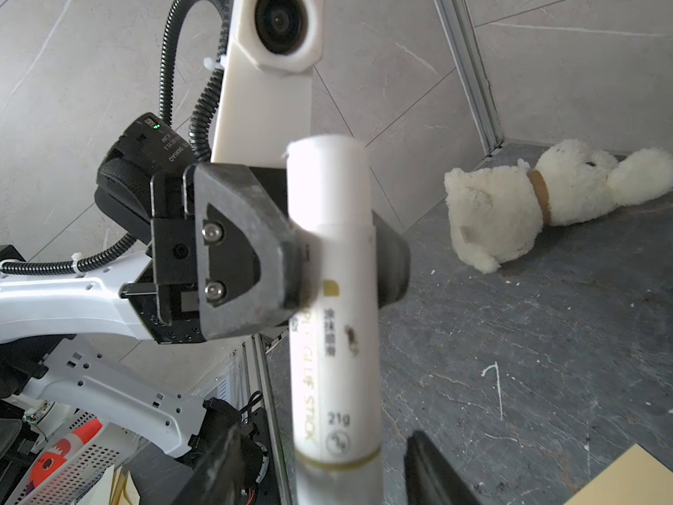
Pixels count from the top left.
1. The surface at [112, 301] or the surface at [243, 35], farther from camera?
Between the surface at [112, 301] and the surface at [243, 35], the greater distance from the camera belongs to the surface at [112, 301].
2. From this vantage point, how far off is the surface at [405, 409]?
The depth at the surface at [405, 409] is 17 inches.
3. From this vantage point, how far off is the surface at [39, 361]?
Seen from the camera, the surface at [39, 361] lies at a depth of 12 inches.
4. Checking: how far is the surface at [447, 85] from my camera right now?
The surface at [447, 85] appears at a camera distance of 29 inches.
5. What's the distance to the surface at [658, 265] from the camera position?
Measured from the camera, the surface at [658, 265] is 15 inches away.
6. how about the surface at [524, 302], is it farther than 10 inches from the camera
Return a boolean.
True
